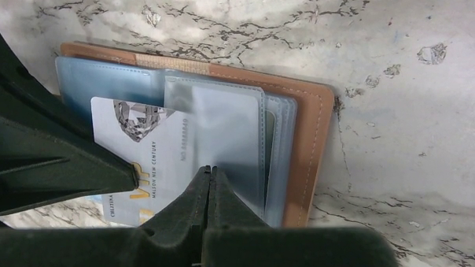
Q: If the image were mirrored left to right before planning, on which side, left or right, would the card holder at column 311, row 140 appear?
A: left
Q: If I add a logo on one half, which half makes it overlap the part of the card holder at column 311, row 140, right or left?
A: right
